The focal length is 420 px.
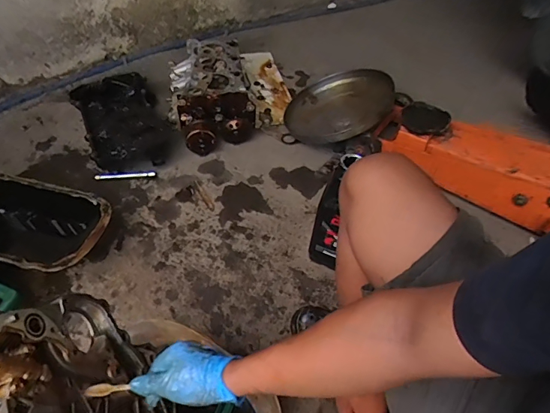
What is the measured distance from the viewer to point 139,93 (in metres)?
1.226

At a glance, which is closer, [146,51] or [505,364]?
[505,364]

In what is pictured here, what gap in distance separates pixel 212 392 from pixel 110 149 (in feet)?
2.517

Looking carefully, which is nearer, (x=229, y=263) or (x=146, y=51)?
(x=229, y=263)

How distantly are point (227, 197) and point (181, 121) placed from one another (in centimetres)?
25.3

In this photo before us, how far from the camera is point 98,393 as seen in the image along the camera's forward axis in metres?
0.508

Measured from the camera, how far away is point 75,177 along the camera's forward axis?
3.455 feet

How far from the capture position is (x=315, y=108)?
128.1 cm

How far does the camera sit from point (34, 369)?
433 millimetres

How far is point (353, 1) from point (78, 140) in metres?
1.162

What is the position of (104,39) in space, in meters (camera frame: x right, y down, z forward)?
(-0.547, -0.536, 1.325)

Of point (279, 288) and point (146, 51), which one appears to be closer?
point (279, 288)

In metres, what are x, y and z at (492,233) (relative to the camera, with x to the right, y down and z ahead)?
(0.522, 0.064, 1.020)

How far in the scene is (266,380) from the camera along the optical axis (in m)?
0.471

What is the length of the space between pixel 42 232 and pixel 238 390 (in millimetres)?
719

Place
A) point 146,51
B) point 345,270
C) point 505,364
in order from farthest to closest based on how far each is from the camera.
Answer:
point 146,51
point 345,270
point 505,364

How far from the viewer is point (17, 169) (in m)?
1.080

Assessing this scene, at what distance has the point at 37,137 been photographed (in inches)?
44.42

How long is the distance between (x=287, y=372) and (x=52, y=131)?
3.313 feet

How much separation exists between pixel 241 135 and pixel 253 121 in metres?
0.051

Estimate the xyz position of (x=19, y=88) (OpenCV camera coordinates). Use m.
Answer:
(-0.763, -0.352, 1.223)

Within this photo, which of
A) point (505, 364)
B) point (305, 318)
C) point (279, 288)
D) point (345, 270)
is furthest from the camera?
point (279, 288)

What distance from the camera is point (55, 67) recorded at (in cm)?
128.2
